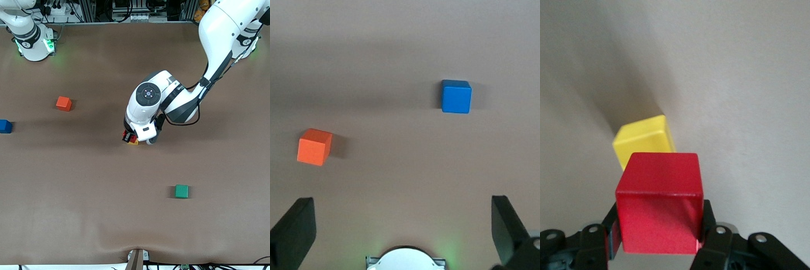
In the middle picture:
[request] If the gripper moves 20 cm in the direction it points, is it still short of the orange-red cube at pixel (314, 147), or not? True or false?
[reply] True
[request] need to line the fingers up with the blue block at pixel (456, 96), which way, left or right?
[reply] Right
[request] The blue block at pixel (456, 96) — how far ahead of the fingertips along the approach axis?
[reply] About 37.2 cm
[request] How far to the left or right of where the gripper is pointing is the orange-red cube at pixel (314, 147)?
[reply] Left: 19.1 cm
